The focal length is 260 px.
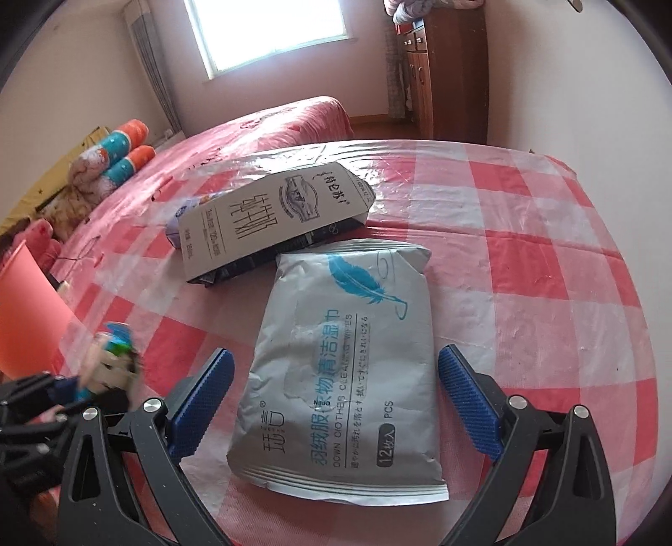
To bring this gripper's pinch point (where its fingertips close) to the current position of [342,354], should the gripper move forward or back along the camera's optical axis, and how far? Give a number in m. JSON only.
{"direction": "back", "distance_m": 0.025}

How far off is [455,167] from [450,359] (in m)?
0.20

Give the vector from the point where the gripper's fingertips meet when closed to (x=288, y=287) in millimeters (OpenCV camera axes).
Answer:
(-27, -31, 2)

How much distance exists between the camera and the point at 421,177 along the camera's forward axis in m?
0.21

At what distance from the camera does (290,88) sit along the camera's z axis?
188.3 cm

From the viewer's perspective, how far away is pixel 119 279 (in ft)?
0.73

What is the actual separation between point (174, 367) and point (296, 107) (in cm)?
126.0

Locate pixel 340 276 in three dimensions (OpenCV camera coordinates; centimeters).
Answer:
(0.1, -0.1, 12.6)

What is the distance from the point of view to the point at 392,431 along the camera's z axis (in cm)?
8.3

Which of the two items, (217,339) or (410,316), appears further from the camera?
(217,339)

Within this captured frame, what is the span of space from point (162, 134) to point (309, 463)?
121.69 inches

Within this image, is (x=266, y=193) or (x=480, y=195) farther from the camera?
(x=480, y=195)

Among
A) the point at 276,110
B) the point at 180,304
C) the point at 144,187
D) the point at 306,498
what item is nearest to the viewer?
the point at 306,498

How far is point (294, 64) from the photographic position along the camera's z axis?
66.75 inches

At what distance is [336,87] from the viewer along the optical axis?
1.85 metres

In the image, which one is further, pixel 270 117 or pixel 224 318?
pixel 270 117

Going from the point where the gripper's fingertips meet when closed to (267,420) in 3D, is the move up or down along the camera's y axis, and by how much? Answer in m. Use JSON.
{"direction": "down", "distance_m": 0.023}

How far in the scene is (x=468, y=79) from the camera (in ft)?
2.76

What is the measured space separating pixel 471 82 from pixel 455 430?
4.570ft

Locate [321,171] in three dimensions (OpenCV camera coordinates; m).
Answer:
(-0.012, -0.077, 0.175)

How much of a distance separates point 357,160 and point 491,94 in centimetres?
119.5

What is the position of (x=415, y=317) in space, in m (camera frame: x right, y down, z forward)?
(0.034, 0.017, 0.110)

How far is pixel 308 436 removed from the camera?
88 millimetres

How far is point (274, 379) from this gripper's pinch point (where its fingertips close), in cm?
3.9

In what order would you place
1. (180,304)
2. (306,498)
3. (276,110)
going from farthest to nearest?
(276,110) → (180,304) → (306,498)

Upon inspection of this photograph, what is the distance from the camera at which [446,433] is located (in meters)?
0.09

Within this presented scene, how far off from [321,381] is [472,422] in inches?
2.43
